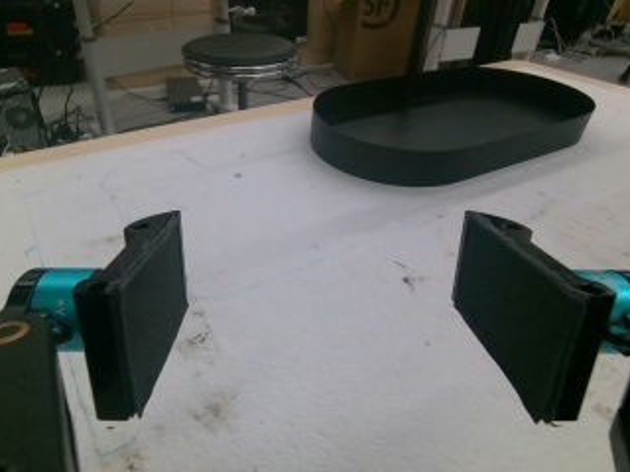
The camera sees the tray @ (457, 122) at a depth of 17 inches.
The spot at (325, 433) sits 7 inches from the camera.
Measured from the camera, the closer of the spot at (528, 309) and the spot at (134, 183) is the spot at (528, 309).
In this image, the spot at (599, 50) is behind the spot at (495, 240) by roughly 136 inches.
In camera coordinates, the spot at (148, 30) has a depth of 70 inches.
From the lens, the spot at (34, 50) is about 87 inches away.
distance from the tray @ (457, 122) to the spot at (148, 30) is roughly 69 inches
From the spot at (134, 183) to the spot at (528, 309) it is 11 inches.
